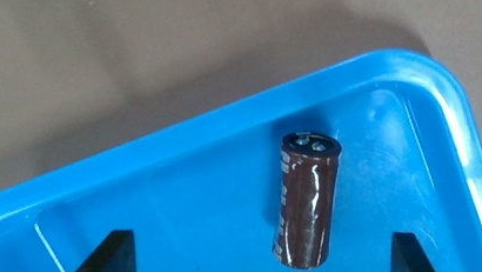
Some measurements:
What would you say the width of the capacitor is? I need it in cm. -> About 2.4 cm.
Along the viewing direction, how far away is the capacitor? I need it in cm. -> That's 21.2 cm.
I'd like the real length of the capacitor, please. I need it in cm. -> It's 6.7 cm long.
